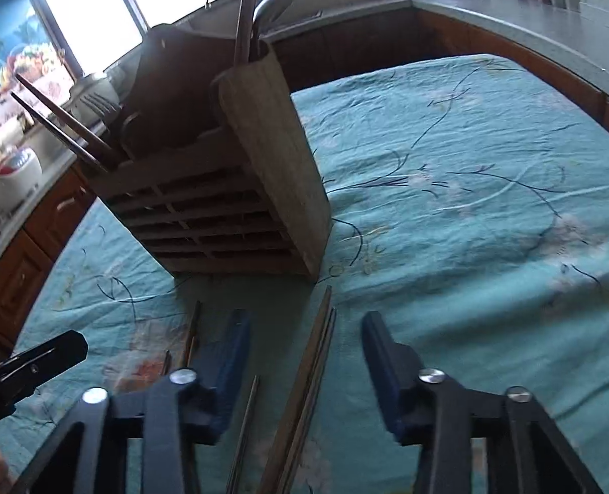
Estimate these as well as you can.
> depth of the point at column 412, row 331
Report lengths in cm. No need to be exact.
16 centimeters
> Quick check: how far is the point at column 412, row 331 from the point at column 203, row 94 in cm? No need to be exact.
19 centimeters
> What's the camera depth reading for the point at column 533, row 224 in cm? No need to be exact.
16 centimeters
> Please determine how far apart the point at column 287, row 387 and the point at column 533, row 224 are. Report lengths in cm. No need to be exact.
19 centimeters
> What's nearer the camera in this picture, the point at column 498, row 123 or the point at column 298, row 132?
The point at column 298, row 132
